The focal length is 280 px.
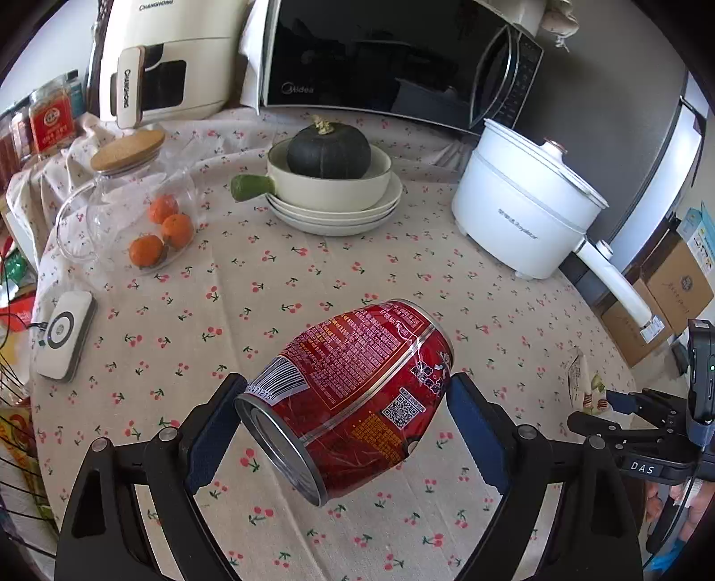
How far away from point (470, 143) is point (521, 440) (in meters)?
0.574

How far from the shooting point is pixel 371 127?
0.362 m

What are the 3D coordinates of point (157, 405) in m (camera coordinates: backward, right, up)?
(-0.160, -0.146, -0.079)

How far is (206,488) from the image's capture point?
136 millimetres

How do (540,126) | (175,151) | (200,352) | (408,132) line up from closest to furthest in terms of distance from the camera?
(200,352), (175,151), (408,132), (540,126)

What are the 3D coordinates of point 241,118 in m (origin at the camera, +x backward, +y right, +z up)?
(-0.293, -0.149, 0.251)

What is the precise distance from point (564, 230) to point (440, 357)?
0.322 m

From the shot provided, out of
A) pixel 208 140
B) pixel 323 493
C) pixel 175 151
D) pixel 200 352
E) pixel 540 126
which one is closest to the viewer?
pixel 323 493

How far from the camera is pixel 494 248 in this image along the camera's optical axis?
0.340 meters

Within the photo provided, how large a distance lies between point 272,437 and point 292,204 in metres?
0.243

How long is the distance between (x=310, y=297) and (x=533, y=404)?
0.823ft

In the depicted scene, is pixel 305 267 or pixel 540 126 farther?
pixel 540 126

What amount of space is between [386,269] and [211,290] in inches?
7.15

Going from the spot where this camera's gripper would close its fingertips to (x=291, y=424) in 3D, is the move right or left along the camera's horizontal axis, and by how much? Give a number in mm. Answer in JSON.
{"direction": "left", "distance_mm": 18}

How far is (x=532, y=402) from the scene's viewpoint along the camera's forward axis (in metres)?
0.219

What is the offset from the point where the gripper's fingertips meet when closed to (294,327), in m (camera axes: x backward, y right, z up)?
(-0.100, -0.047, 0.012)

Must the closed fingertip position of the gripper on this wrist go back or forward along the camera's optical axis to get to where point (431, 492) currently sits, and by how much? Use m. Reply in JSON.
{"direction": "forward", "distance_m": 0.032}

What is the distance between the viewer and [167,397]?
0.166 m

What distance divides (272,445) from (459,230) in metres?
0.394

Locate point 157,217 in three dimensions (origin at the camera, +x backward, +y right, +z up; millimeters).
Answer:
(-255, -226, 99)

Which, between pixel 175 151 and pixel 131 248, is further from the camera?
pixel 175 151

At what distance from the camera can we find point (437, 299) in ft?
0.926

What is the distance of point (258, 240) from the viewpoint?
0.286 m

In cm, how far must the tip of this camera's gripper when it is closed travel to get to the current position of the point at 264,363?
10.0

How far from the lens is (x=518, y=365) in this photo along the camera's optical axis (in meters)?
0.247

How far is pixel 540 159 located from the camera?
23.4 cm

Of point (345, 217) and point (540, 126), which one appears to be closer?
point (345, 217)
